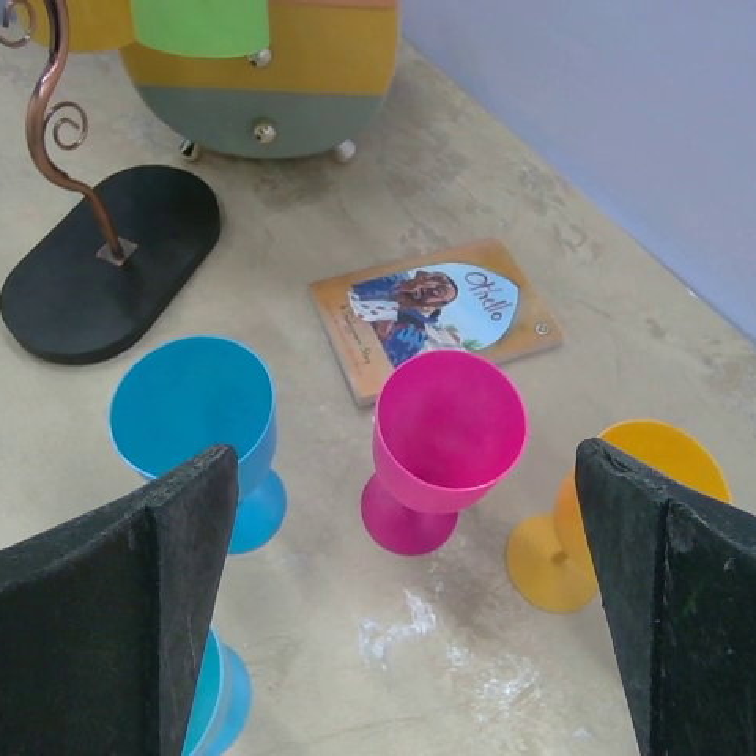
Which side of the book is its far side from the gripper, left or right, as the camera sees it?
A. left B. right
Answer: B.
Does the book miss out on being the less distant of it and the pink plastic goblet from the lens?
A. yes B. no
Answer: A.
